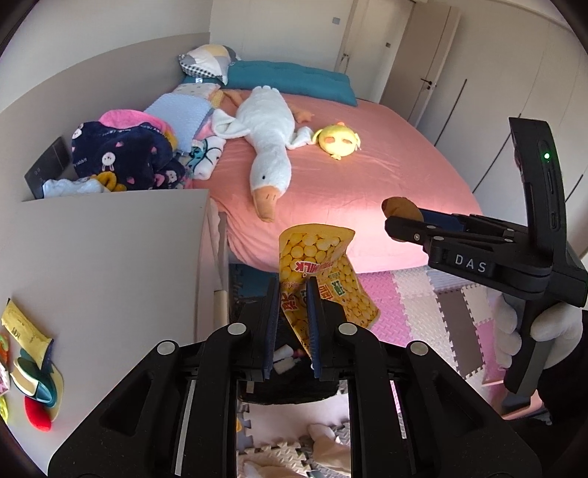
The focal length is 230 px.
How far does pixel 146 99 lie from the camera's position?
2.665 feet

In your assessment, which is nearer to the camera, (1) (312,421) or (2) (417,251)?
(1) (312,421)

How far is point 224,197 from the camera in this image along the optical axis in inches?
28.23

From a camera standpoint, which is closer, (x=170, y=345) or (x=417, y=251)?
(x=170, y=345)

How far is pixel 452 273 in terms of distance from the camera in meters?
0.113

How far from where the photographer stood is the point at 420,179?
3.471 ft

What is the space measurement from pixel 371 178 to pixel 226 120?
68.4cm

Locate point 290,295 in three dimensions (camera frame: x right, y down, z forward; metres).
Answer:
(-0.002, 0.032, 0.127)

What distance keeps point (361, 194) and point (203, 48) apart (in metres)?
1.639

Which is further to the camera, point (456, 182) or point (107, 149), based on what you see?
point (456, 182)

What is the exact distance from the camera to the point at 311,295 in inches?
4.09

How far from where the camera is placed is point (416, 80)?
1991 millimetres

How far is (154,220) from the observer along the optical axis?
269 mm

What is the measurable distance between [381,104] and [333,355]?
3.791 meters

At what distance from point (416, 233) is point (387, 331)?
1024 mm

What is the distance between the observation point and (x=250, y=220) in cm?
76.2

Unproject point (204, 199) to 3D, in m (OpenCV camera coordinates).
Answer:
(-0.129, -0.056, 0.309)
